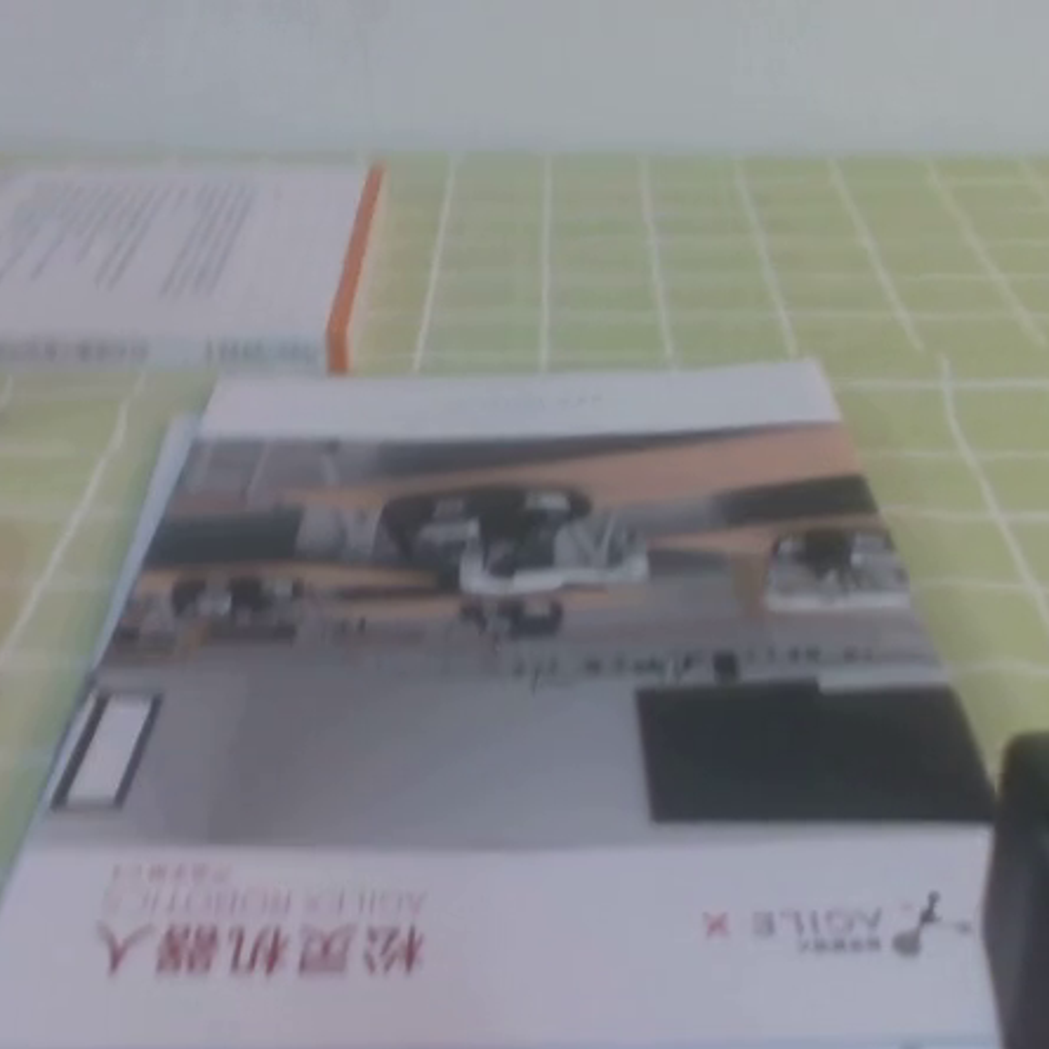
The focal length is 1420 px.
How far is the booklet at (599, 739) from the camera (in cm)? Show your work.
Physical size ≈ 21.1 cm
Edge pixels: (63, 741), (968, 738)
Apparent size = √((968 − 63)² + (741 − 738)²) = 905 px
Depth = focal length × physical size / apparent size = 1420 × 21.1 / 905 = 33.1 cm
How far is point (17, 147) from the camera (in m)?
0.743
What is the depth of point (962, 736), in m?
0.334
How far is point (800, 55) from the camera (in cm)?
70.7
